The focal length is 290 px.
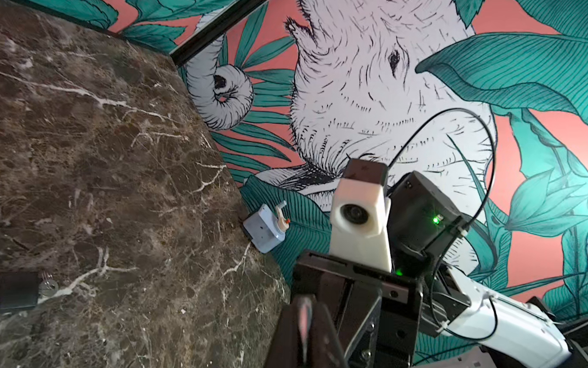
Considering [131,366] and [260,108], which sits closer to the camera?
[131,366]

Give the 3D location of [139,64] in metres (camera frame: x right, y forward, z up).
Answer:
(-0.319, 0.596, 0.234)

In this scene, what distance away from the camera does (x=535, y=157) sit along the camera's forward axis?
62.9 cm

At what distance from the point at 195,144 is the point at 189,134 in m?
0.025

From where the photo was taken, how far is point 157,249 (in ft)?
1.469

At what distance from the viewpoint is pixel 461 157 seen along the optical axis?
2.192 ft

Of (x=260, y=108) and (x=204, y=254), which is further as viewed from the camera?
(x=260, y=108)

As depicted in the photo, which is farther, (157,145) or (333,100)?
(333,100)

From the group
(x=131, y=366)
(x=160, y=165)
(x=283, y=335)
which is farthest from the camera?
(x=160, y=165)

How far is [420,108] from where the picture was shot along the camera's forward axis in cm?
67.2

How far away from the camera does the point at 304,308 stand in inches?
3.65

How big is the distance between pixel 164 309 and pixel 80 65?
1.233 feet

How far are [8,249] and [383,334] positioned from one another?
0.348 m

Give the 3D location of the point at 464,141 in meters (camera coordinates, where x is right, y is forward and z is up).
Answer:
(0.397, 0.661, 0.094)

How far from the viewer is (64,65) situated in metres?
0.433

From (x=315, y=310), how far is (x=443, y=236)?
228 millimetres

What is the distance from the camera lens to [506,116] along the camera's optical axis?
2.061 ft

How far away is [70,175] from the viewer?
1.233ft

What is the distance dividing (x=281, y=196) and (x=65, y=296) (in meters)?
0.523

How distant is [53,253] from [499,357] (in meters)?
0.550

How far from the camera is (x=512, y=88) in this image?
615 mm

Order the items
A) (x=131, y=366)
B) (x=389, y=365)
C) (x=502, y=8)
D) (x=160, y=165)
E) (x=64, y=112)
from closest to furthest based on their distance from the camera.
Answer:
(x=389, y=365)
(x=131, y=366)
(x=64, y=112)
(x=160, y=165)
(x=502, y=8)

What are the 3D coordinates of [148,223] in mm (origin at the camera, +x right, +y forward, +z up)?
(-216, 451, -52)
